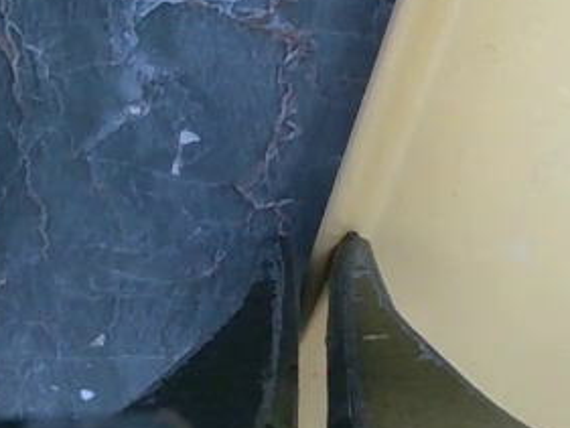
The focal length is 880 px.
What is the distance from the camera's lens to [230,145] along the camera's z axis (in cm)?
15.0

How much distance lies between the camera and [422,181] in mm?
145

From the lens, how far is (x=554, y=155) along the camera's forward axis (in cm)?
14.0

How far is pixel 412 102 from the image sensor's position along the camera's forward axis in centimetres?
13.9

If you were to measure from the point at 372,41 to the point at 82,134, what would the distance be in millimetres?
53

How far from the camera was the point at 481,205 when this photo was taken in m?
0.145

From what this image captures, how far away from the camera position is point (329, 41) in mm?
139

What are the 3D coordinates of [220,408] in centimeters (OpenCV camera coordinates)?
(-0.6, 1.8, 8.2)

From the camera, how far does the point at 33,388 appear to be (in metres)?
0.180

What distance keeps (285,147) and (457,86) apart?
3.1 centimetres

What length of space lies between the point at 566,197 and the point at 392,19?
42 millimetres

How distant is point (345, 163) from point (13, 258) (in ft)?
0.217

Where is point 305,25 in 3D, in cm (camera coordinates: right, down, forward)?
(0.3, -3.0, 13.8)

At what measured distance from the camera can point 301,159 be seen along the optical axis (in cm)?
14.9

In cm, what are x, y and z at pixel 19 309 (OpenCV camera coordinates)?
(-5.0, 1.8, 17.2)

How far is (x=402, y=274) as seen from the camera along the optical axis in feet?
0.504

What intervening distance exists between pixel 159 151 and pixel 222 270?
0.025 meters
